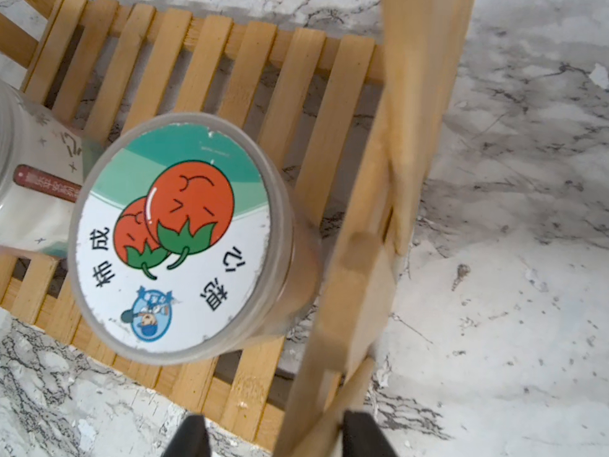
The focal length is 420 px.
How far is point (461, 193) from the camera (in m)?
0.219
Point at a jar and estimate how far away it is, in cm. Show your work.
Position in the image: (192, 258)
Opposite edges: (117, 140), (243, 346)
Apparent size = √((243 - 117)² + (346 - 140)²) = 241 px
True size ≈ 8.3 cm
Depth = focal length × true size / apparent size = 420 × 8.3 / 241 = 14.5 cm
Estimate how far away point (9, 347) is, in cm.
28.3
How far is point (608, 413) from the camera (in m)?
0.183
